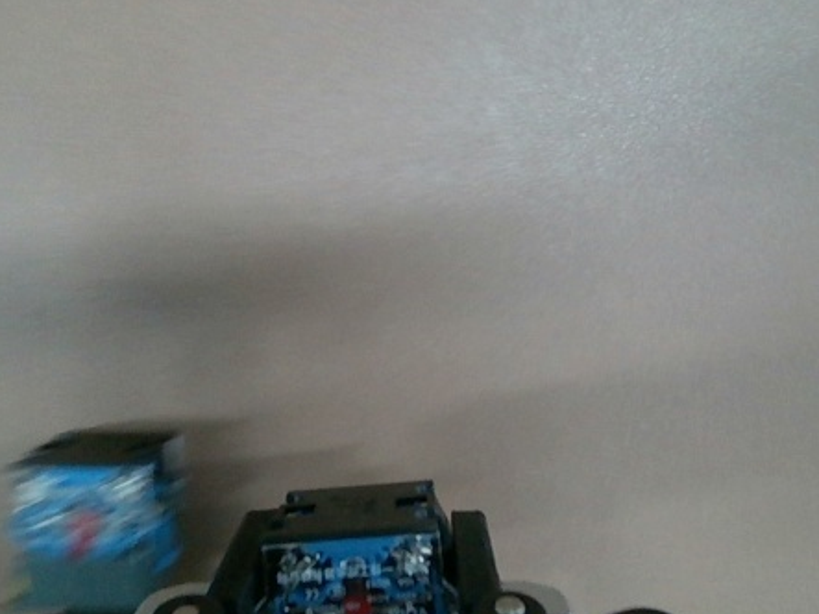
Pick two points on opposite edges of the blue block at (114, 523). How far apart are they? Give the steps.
Actual size ~ 4.2 cm
Endpoints: (8, 523), (178, 523)
Apparent size = 178 - 8 = 170 px
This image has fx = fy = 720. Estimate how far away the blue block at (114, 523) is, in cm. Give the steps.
Distance = focal length * actual size / apparent size = 720 * 4.2 / 170 = 17.8 cm
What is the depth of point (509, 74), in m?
0.191
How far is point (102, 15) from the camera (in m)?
0.187
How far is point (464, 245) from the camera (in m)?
0.197
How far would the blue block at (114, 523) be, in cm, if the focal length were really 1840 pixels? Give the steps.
Distance = focal length * actual size / apparent size = 1840 * 4.2 / 170 = 45.5 cm
